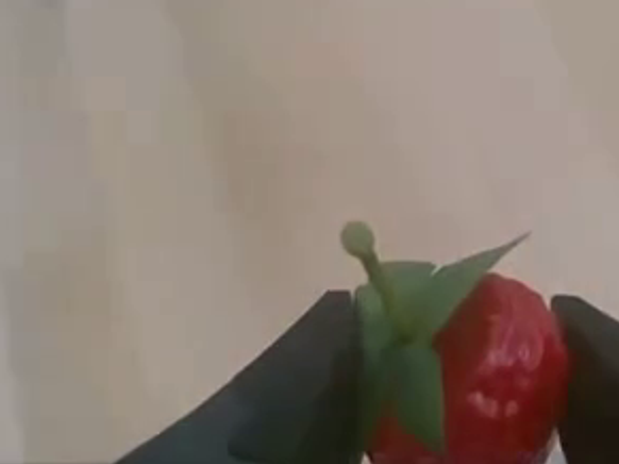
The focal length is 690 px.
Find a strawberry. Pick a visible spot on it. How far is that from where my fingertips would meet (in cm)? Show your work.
Where the fingertips would meet: pixel (464, 335), depth ≈ 10.9 cm
Strawberry: pixel (462, 341), depth ≈ 8.8 cm
Forward = object depth − fingertip depth = 8.8 − 10.9 = -2.1 cm
Right of the fingertips ≈ -0.2 cm
Down from the fingertips ≈ -0.3 cm
Distance = √(forward² + right² + down²) = √((-2.1)² + (-0.2)² + (-0.3)²) = 2.1 cm
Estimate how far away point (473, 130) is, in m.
0.263
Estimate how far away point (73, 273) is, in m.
0.264
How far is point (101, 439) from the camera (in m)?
0.242
